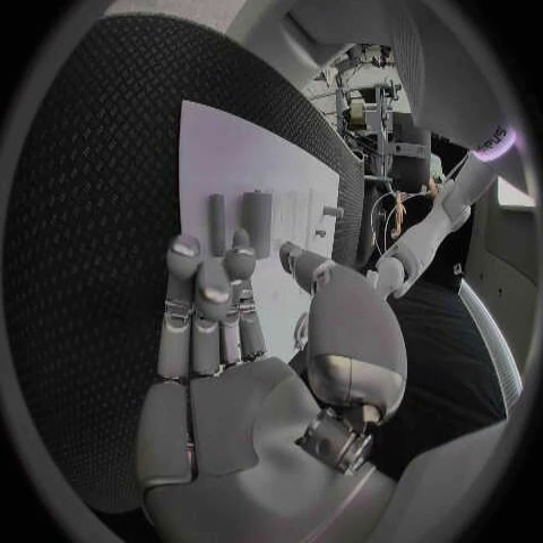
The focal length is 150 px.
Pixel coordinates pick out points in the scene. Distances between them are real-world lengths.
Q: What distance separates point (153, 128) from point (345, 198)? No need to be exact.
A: Roughly 0.49 m.
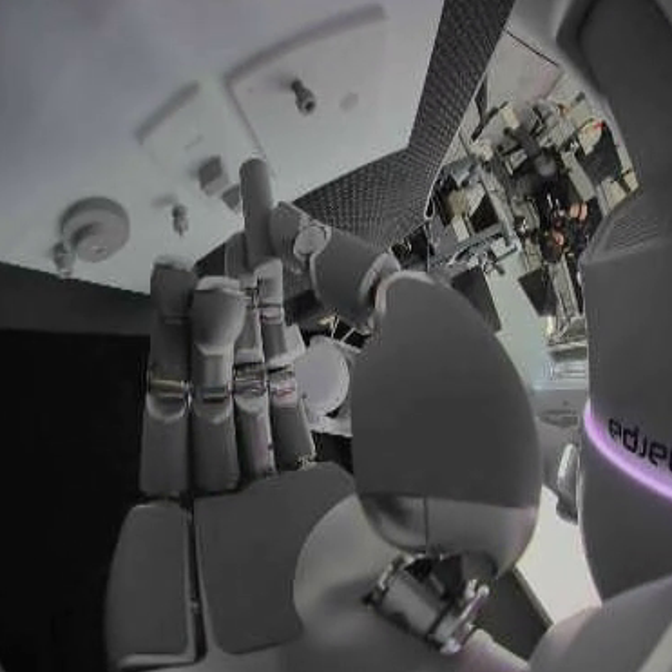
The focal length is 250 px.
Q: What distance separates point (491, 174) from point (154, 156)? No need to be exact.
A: Roughly 2.88 m.
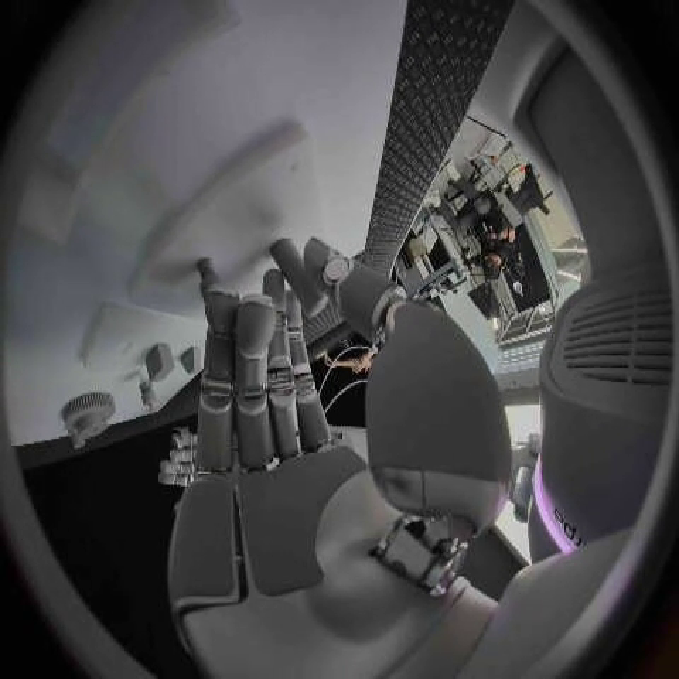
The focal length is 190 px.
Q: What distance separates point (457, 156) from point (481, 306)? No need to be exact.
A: Roughly 1.79 m.
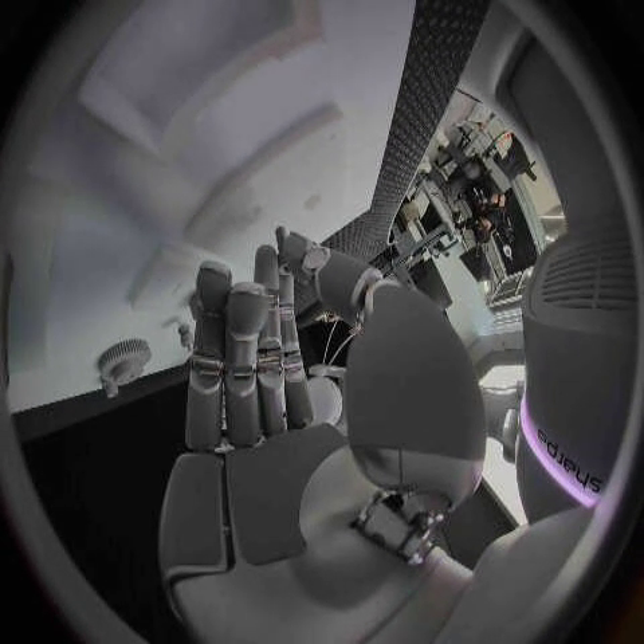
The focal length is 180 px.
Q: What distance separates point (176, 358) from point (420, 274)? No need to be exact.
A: Roughly 1.32 m.
